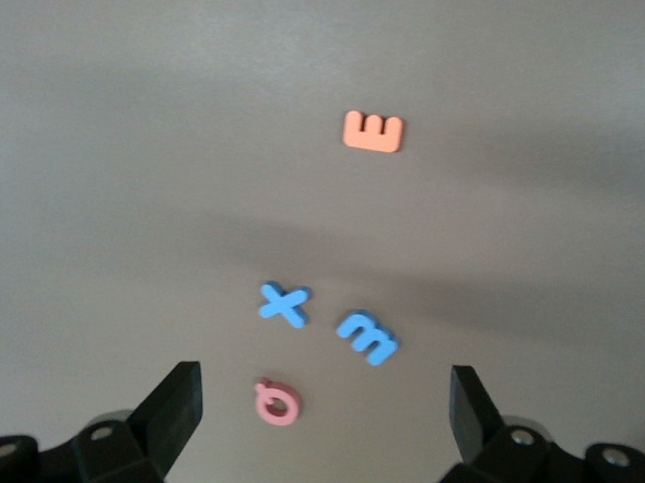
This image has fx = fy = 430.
the blue cross-shaped letter offset from gripper (L/R)	3.8 cm to the left.
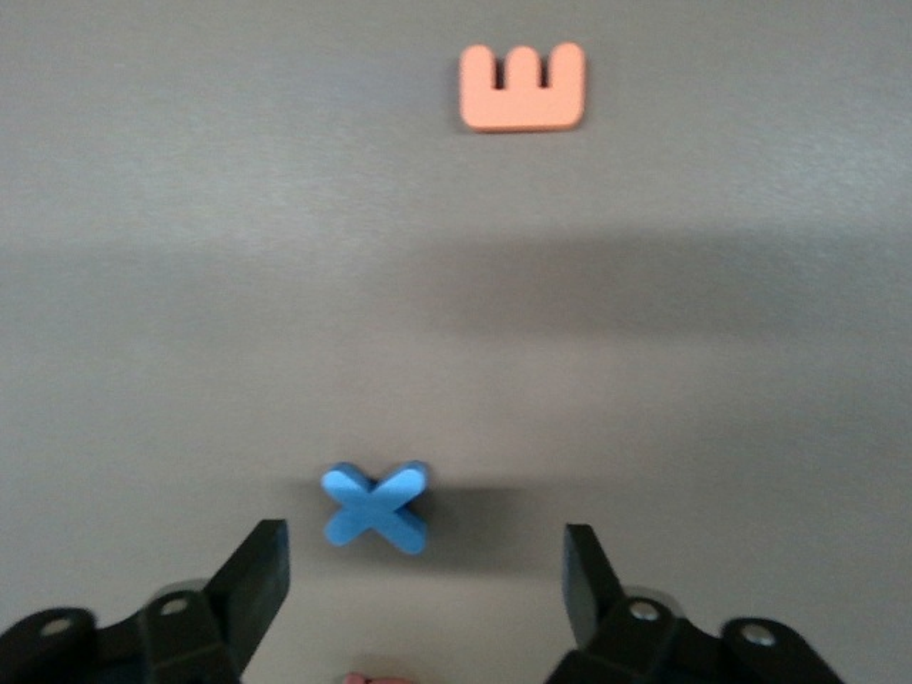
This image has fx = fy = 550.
the blue cross-shaped letter offset from gripper (L/R)	1.7 cm to the left.
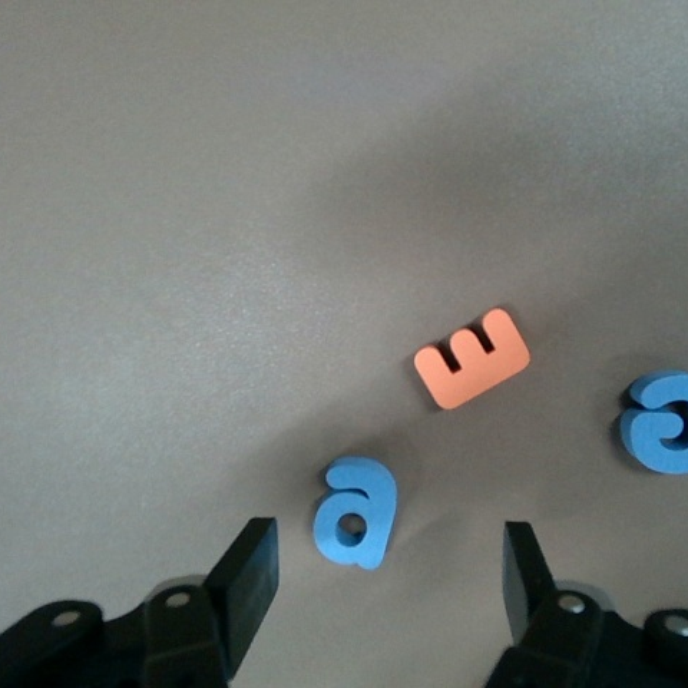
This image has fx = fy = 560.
the curled blue letter located at (675, 436) offset from gripper (L/R)	9.1 cm to the right.
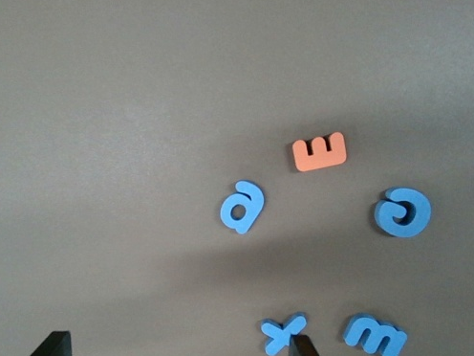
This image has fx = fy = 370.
the orange letter located at (320, 157) offset from gripper (L/R)	8.6 cm to the right.
